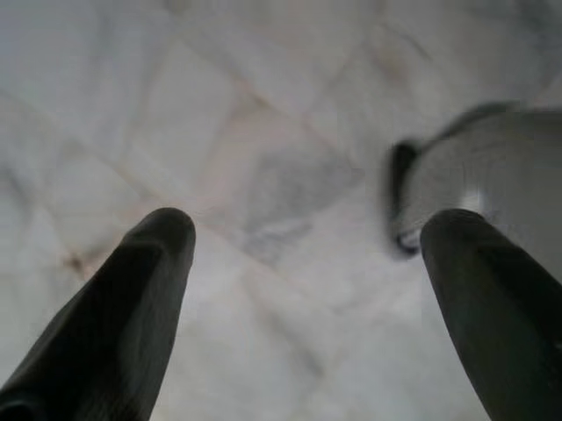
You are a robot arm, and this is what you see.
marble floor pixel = [264, 114]
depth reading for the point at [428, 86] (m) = 0.552
